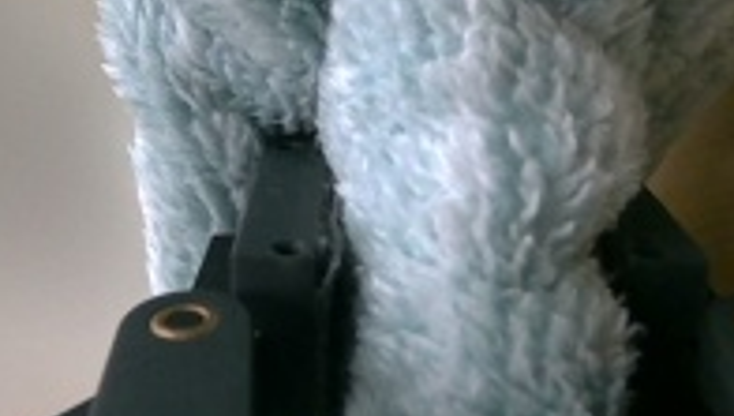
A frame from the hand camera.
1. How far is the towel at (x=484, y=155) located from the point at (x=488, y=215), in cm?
It's about 0.5 centimetres.
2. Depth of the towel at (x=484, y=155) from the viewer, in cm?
The depth is 6.7 centimetres.
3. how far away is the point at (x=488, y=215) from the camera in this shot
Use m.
About 0.068 metres from the camera.
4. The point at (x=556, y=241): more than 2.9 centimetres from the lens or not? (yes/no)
yes
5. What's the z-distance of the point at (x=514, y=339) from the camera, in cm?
It's 6.8 centimetres away.
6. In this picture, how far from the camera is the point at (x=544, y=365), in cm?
Estimated at 6.8 centimetres.
